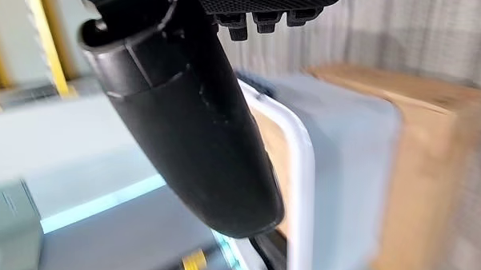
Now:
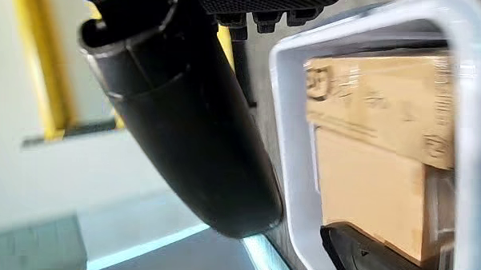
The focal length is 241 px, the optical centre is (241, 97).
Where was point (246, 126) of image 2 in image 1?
on the gripper
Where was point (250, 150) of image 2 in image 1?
on the gripper
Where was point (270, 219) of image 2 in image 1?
on the gripper
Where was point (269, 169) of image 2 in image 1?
on the gripper
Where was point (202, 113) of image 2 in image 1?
on the gripper
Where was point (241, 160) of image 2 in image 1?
on the gripper
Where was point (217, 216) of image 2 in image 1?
on the gripper
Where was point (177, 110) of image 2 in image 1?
on the gripper
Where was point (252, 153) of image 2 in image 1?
on the gripper
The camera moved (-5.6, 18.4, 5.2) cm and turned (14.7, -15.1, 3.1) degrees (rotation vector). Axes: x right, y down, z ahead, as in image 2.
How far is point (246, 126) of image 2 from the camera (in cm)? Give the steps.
In image 1: it moves with the camera, so can't triangulate
Estimated depth ≈ 7.3 cm
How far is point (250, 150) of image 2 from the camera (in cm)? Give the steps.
In image 1: it moves with the camera, so can't triangulate
Estimated depth ≈ 7.4 cm
